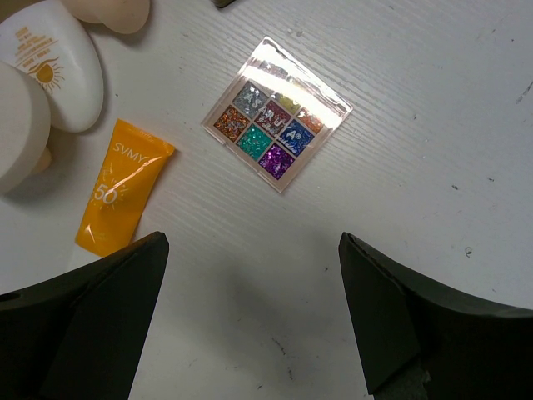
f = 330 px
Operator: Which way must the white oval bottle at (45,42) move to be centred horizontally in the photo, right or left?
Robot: right
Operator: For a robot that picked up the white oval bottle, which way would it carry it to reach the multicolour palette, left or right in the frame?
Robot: right
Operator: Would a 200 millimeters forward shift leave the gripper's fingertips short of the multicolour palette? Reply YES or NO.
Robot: NO
